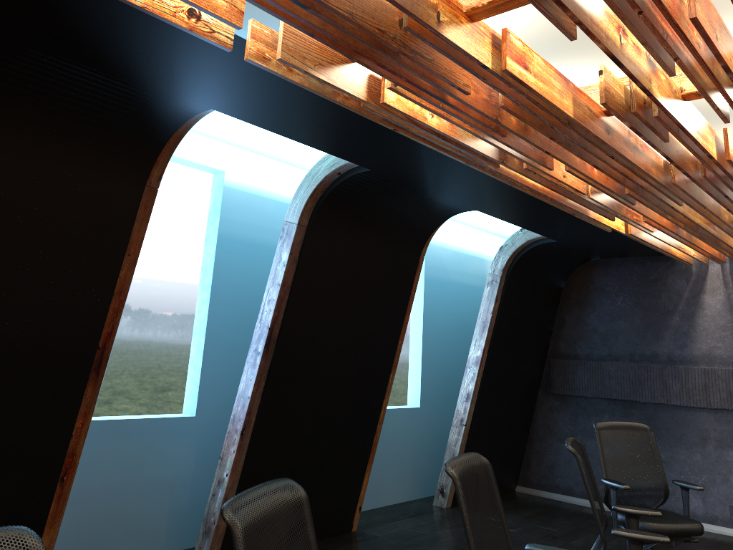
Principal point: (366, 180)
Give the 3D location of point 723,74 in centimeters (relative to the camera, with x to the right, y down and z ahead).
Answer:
(162, -48, 285)

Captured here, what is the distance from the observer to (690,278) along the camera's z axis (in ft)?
25.0

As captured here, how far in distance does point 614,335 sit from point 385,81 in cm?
623

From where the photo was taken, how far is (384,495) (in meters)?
7.18

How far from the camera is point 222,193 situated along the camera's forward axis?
19.7ft

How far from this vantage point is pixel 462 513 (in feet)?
8.83

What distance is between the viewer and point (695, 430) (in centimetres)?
721

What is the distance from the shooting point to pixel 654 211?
5072mm

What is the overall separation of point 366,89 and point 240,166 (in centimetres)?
328

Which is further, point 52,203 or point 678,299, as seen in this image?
point 678,299

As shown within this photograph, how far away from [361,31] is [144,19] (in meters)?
0.99

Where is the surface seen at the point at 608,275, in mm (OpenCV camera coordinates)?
(3187, 1247, 8282)

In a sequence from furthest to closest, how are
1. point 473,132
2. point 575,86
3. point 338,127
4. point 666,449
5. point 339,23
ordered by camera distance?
1. point 666,449
2. point 338,127
3. point 473,132
4. point 575,86
5. point 339,23

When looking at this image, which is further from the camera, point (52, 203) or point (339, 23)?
point (52, 203)

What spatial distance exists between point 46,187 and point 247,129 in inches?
88.1

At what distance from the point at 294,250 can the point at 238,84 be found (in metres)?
2.03

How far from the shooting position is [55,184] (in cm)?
368

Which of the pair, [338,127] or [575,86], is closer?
[575,86]

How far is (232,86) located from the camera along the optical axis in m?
3.43

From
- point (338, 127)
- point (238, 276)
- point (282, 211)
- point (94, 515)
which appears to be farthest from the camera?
point (282, 211)

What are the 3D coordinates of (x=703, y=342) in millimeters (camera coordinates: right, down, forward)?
(3955, 1900, 7371)

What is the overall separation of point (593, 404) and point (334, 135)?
19.3ft

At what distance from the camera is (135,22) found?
281 centimetres
